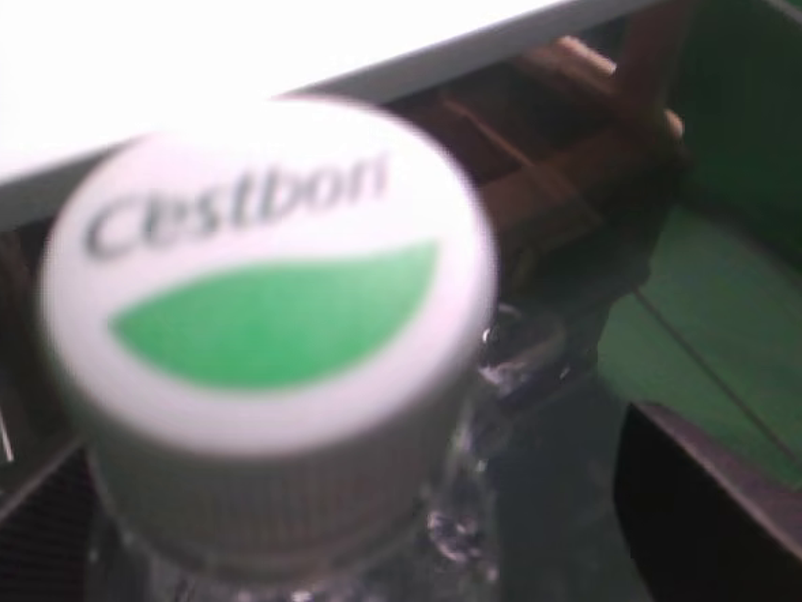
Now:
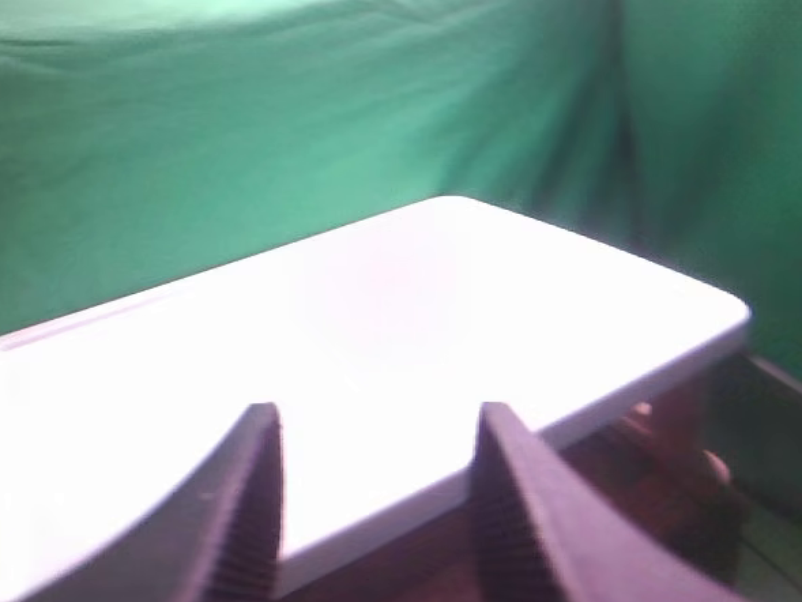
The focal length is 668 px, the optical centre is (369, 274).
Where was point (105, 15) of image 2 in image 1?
out of view
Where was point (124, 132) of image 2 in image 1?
out of view
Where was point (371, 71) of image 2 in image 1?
out of view
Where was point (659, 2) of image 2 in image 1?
out of view
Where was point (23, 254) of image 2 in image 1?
out of view
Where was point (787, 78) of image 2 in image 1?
out of view
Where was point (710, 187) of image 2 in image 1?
out of view
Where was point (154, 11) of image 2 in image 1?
out of view
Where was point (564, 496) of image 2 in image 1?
on the gripper
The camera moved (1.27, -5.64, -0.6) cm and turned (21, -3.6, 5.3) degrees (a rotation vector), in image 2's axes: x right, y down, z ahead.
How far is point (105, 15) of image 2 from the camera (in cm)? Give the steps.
In image 1: out of view, so can't triangulate
Depth: about 44.2 cm
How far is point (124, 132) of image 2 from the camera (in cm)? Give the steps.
In image 1: out of view, so can't triangulate
Depth: about 46.0 cm
